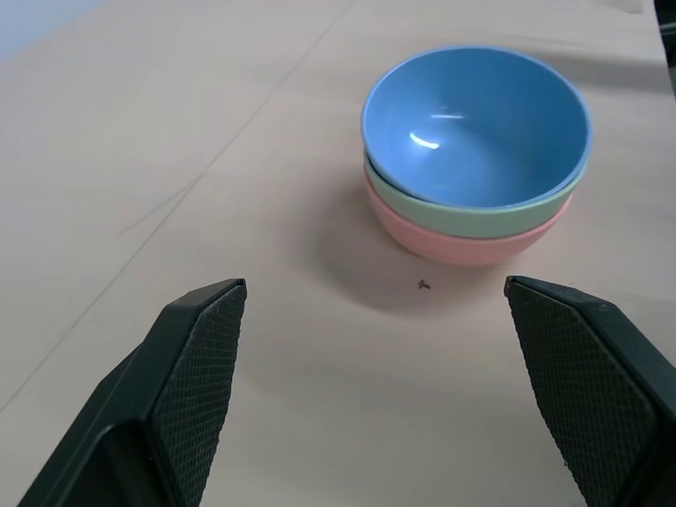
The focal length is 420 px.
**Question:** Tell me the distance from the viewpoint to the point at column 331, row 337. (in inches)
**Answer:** about 10.1 inches

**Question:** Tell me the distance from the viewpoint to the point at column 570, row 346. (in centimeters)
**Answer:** about 7.5 centimeters

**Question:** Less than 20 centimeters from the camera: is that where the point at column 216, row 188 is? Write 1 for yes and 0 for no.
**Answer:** 0

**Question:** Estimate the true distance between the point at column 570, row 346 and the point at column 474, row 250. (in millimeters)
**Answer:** about 164 millimeters

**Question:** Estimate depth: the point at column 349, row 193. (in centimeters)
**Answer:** about 33.3 centimeters

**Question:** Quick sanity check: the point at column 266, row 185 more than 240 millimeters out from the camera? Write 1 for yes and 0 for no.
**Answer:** 1

